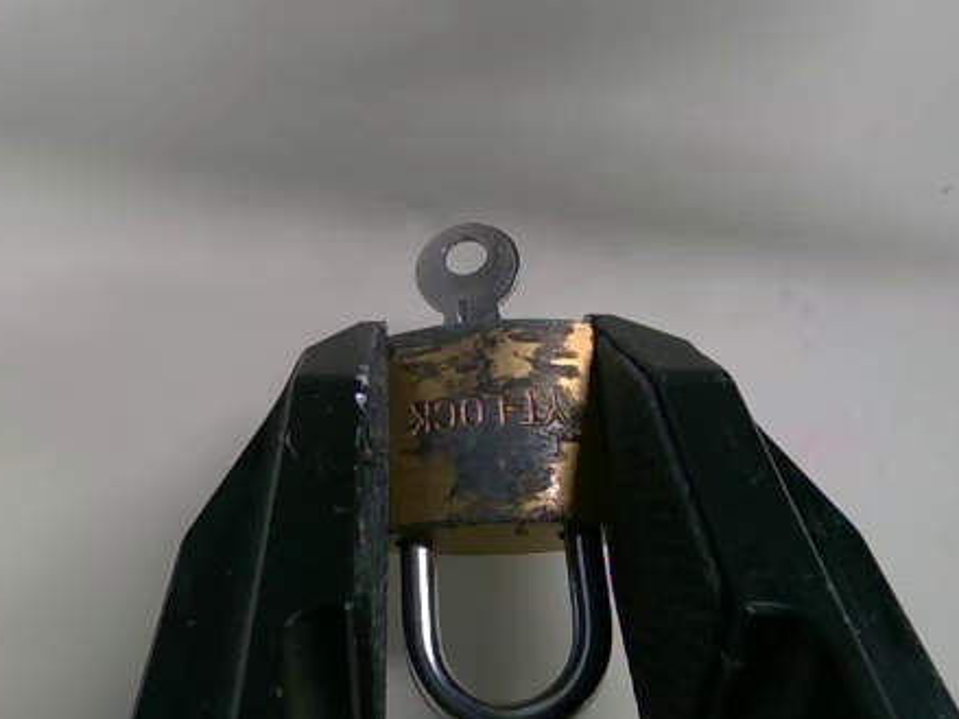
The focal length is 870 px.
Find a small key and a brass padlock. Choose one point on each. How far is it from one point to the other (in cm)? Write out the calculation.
Small key: at (466, 272), depth ~ 10.5 cm
Brass padlock: at (490, 460), depth ~ 8.3 cm
Gap in the image plane ~ 1.8 cm
Depth gap = 10.5 - 8.3 = 2.2 cm
Straight-line distance = sqrt(gap in the image plane**2 + depth gap**2) = sqrt(1.8**2 + 2.2**2) = 2.8 cm
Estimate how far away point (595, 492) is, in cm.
8.3
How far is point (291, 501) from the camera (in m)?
0.07
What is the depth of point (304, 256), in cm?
12.1
